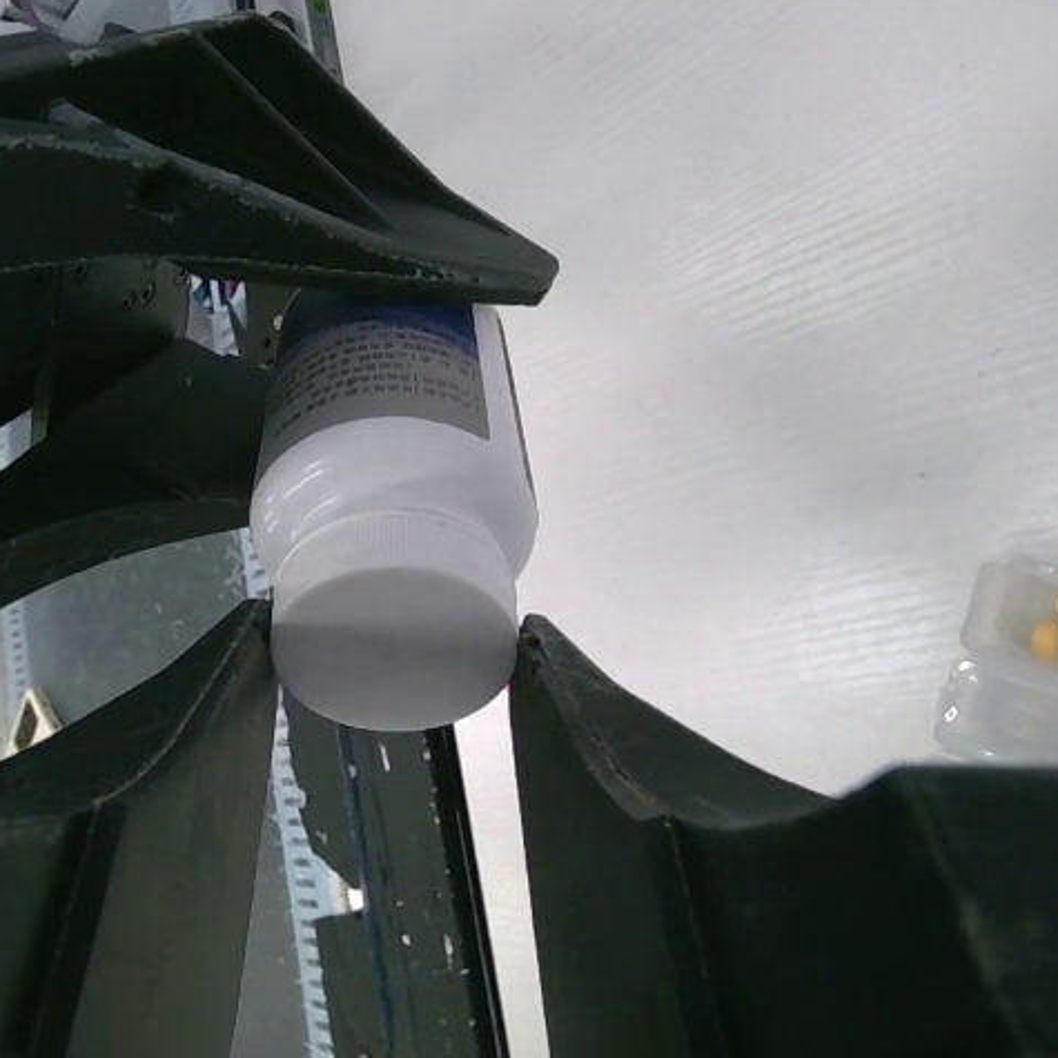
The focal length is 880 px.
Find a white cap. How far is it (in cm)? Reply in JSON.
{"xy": [395, 602], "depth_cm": 12.8}
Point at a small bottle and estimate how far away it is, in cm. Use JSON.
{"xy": [395, 500], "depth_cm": 13.6}
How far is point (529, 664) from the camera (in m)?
0.13
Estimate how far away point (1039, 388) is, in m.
0.25
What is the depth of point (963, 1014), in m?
0.03
